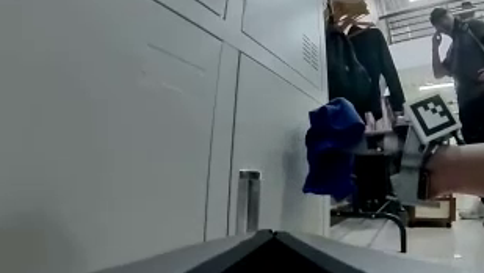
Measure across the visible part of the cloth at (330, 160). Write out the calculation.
Physical span: about 14.1 cm
Endpoints: (325, 193), (340, 100)
Span in the image = sqrt((340 - 325)^2 + (193 - 100)^2) = 94 px
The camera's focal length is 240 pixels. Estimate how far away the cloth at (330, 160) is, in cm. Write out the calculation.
Distance = focal length * physical span / span in the image = 240 * 14.1 / 94 = 36.0 cm
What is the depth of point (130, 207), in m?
0.164
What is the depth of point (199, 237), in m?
0.211
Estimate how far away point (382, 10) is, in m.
4.752
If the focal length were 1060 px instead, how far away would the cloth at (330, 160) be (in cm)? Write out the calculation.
Distance = focal length * physical span / span in the image = 1060 * 14.1 / 94 = 159.0 cm
